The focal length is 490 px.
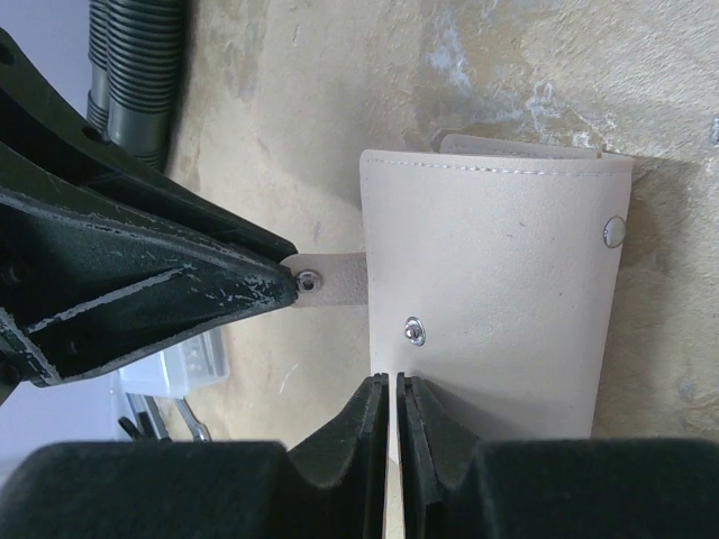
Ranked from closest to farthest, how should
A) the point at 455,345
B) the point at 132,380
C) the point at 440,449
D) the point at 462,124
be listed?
the point at 440,449
the point at 455,345
the point at 462,124
the point at 132,380

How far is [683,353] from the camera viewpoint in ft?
0.356

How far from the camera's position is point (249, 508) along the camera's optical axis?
3.5 cm

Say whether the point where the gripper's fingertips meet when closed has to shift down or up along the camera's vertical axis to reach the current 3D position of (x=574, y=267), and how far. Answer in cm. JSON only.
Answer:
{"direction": "up", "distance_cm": 2.9}

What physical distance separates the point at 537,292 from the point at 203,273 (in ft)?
0.350

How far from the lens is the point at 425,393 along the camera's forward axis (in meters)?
0.120

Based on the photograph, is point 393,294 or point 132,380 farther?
point 132,380

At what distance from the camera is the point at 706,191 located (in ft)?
0.331

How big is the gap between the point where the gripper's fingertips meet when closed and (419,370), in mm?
8

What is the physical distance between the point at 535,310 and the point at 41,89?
0.547 ft

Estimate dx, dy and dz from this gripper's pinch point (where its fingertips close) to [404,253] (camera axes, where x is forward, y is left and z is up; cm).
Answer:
(-0.6, -0.3, 3.3)

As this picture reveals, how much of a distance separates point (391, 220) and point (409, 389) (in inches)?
1.93

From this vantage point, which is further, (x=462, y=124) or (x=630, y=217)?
(x=462, y=124)

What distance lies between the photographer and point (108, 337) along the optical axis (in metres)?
0.174

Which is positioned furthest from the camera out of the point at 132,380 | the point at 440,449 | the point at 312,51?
the point at 132,380

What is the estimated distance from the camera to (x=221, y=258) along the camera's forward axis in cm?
16.0

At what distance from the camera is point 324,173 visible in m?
0.231

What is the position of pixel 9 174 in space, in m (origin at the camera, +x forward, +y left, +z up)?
(0.138, 0.093, 0.025)

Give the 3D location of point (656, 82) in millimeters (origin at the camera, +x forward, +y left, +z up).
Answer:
(107, -69, 43)

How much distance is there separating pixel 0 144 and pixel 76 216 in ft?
0.089

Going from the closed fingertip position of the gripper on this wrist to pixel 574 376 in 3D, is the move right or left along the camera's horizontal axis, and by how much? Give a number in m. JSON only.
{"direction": "right", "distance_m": 0.041}

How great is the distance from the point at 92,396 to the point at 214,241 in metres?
0.825

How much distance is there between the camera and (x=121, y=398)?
2.468 feet

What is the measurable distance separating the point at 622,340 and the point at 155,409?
1.991ft

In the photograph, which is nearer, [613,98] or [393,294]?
[613,98]

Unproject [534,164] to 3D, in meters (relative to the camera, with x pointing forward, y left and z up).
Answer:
(0.104, -0.039, 0.023)

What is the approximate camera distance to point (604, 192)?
9.9cm
